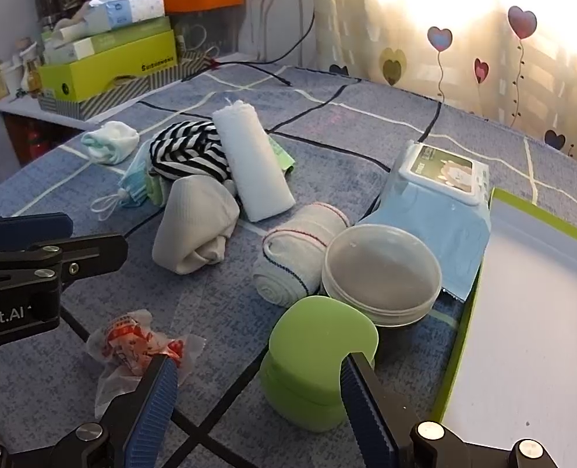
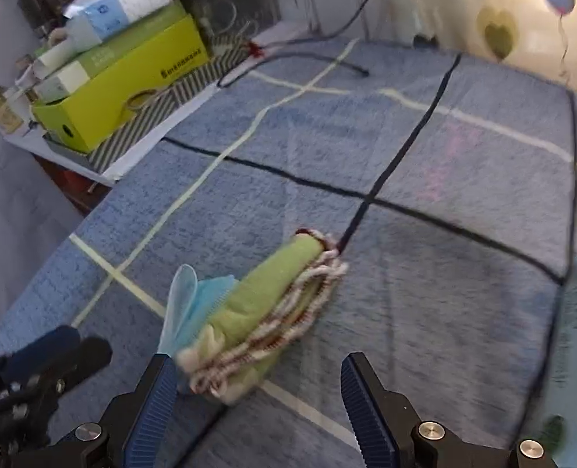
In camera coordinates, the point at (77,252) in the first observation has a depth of 13.2 centimetres.
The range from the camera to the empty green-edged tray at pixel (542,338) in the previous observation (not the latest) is 22.1 centimetres.
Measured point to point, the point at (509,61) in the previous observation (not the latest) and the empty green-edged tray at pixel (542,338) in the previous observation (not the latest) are 57.6 centimetres apart.
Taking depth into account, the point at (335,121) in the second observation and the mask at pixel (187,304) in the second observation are 24.0 centimetres apart.
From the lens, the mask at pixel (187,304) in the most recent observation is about 21.9 centimetres away.
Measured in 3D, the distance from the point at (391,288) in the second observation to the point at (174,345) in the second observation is 14.3 centimetres.
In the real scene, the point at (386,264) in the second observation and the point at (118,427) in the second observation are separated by 20.4 centimetres, point to point.
